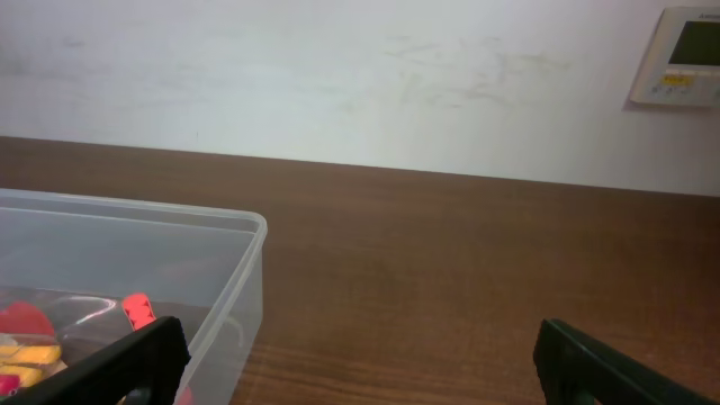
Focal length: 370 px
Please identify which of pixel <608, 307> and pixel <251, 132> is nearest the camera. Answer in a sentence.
Pretty sure it's pixel <608, 307>.
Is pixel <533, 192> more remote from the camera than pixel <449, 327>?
yep
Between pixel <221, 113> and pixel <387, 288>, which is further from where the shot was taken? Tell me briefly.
pixel <221, 113>
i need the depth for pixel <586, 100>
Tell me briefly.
Roughly 54 centimeters from the viewpoint.
